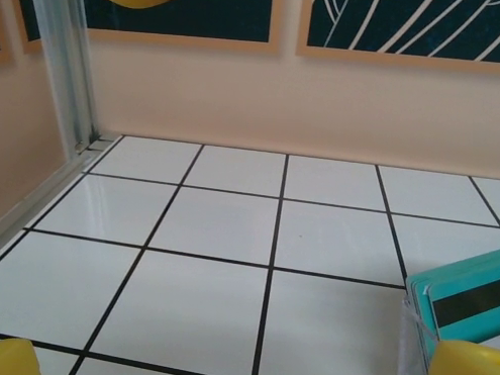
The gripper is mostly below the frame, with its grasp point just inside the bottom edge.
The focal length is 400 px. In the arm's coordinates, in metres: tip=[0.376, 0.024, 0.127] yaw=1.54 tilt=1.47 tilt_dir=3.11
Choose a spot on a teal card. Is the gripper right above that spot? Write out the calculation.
Teal card: pixel (488, 297)
Where the gripper would land: below the image
Offset right in the image ≈ 0.126 m
Offset up in the image ≈ 0.080 m
Image right, in the arm's axes = (cos(yaw), sin(yaw)) = (cos(1.54), sin(1.54)) = (0.031, 1.000)
Image up, in the arm's axes = (-sin(yaw), cos(yaw)) = (-1.000, 0.031)
Move = offset right × image right + offset up × image up = 0.126 × (0.031, 1.000) + 0.080 × (-1.000, 0.031) = (-0.076, 0.128) m
New position = tip + move = (0.376, 0.024) + (-0.076, 0.128) = (0.300, 0.152) m
Length of the move = √((-0.076)² + 0.128²) = 0.149 m
Lined up (within 0.02 m)? 0.149 ≥ 0.02, so no
